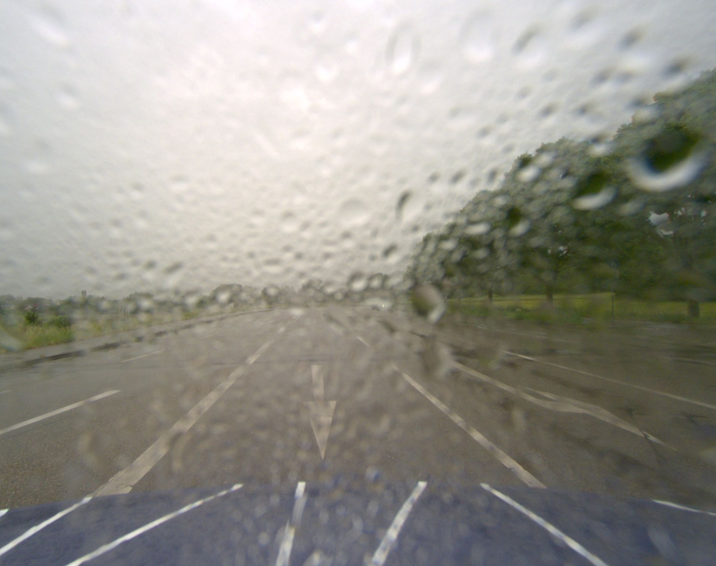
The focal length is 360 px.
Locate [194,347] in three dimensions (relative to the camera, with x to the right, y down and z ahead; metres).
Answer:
(-6.32, 2.47, 12.65)

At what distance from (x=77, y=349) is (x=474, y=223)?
111 ft

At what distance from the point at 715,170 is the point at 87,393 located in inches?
876

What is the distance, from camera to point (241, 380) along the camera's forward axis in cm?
713

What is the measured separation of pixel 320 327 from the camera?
66.1ft

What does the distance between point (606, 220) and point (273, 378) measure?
1851 centimetres

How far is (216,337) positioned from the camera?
52.2 feet

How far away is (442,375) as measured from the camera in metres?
7.63

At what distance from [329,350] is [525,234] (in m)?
19.5

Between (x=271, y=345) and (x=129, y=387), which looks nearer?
(x=129, y=387)

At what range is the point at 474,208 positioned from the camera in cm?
3841

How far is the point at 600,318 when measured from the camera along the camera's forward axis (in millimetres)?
22359

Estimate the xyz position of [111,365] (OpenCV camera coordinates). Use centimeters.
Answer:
(-723, 240, 927)

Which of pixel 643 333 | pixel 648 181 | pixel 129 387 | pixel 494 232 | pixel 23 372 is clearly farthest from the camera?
pixel 494 232

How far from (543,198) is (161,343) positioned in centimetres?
2485

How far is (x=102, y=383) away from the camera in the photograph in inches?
277

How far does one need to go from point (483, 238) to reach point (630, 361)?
20.9m

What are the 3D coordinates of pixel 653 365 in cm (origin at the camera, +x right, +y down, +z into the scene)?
(641, 188, 904)

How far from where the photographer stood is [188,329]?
68.5ft

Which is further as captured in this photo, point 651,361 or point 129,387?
point 651,361

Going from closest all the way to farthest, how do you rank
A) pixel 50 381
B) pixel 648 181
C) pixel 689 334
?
1. pixel 50 381
2. pixel 689 334
3. pixel 648 181

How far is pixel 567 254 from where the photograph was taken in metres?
29.5

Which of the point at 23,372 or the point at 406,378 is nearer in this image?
the point at 406,378
